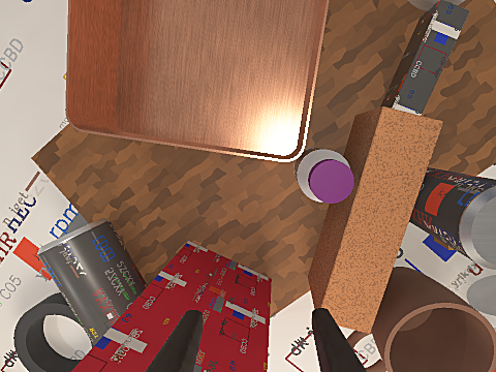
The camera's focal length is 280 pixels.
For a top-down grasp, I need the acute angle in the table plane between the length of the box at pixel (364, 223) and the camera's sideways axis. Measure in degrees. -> 77 degrees
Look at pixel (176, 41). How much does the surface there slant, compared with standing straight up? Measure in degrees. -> 90 degrees
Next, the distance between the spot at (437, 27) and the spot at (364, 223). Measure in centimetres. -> 17.5 centimeters
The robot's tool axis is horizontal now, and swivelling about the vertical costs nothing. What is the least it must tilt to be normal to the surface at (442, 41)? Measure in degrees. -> 90 degrees
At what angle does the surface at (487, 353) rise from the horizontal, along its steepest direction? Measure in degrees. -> 90 degrees
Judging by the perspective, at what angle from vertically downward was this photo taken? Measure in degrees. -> 11 degrees
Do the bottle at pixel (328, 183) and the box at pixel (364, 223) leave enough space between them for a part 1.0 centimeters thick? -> no
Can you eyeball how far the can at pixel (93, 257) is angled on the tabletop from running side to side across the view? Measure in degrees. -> 64 degrees
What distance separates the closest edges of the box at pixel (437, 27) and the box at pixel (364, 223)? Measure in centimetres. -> 0.4 centimeters
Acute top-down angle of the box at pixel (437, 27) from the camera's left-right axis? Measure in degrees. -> 69 degrees
